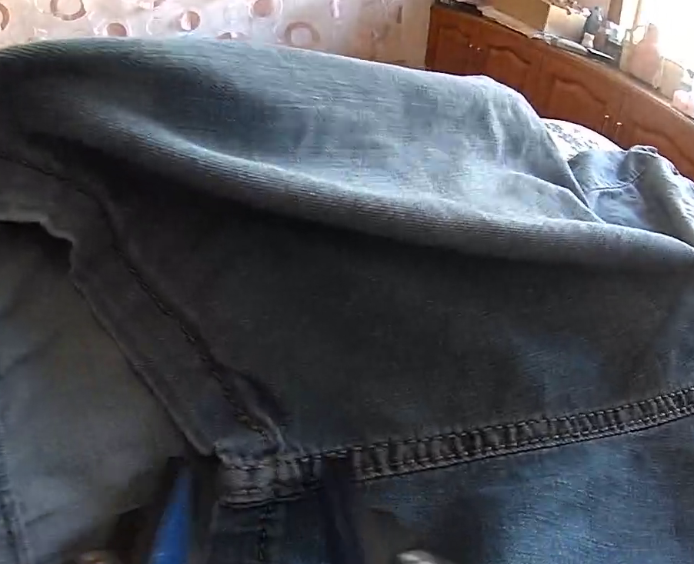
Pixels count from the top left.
[request] Guess how far point (279, 488) is from the lens.
[reply] Roughly 10.6 cm.
[request] Can you tell how far point (450, 557) is from the camera?
[reply] Roughly 10.1 cm.
[request] Estimate the camera's range to point (253, 198).
[reply] Roughly 10.7 cm.
[request] Now determine: point (49, 516) or point (201, 428), which is farther from the camera?
[reply] Point (201, 428).
[request] i need the depth for point (325, 462)
[reply] Roughly 10.9 cm.
